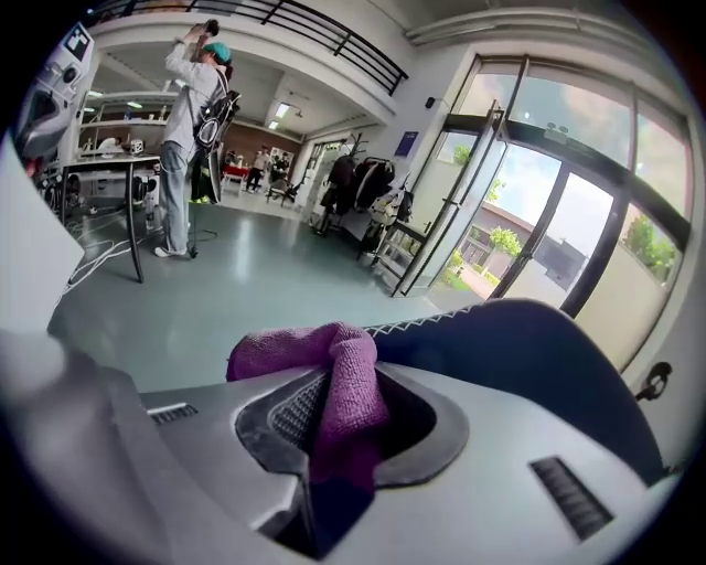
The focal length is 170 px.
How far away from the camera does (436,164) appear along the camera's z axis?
7.030 feet

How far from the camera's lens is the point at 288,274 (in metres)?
1.503

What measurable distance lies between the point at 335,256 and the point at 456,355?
2.282m

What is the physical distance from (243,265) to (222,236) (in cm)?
64.8

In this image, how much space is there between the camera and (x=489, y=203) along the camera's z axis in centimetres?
168.3

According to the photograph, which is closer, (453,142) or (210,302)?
(210,302)

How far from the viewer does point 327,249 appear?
239.9 centimetres

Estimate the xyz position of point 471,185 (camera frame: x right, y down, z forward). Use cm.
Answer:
(114.2, -92.4, 130.3)

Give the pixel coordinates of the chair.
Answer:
(530, 337)

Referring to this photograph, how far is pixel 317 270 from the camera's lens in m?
1.766

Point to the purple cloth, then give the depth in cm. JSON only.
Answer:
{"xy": [355, 388], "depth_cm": 7.8}

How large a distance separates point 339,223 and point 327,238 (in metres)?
0.557

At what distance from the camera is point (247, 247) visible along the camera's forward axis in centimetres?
158.2

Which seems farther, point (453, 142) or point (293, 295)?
point (453, 142)

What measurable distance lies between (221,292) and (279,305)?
1.380ft

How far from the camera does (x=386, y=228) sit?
94.60 inches

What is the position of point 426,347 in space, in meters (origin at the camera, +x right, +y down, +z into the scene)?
(0.053, 0.049, 0.113)

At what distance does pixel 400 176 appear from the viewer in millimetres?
2111

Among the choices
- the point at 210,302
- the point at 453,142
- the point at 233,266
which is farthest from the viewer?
the point at 453,142
